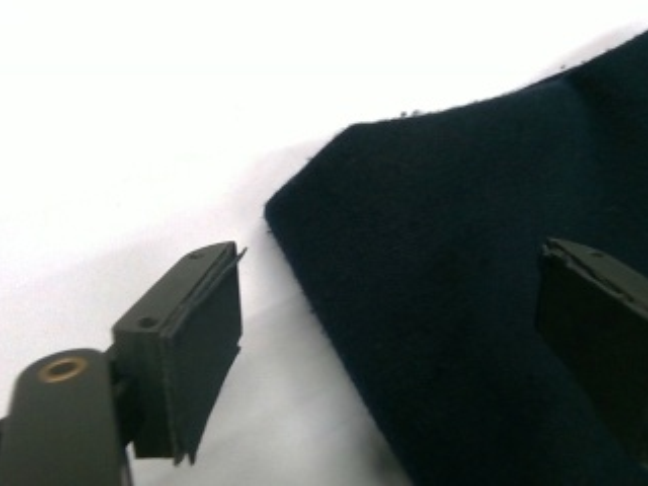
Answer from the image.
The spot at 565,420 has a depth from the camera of 105 mm.
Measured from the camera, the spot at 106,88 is 164 mm away.
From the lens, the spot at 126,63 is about 171 mm away.
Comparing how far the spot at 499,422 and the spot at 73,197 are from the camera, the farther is the spot at 73,197.
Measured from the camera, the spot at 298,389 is 123 mm away.
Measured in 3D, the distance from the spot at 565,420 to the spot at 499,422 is 17 mm.
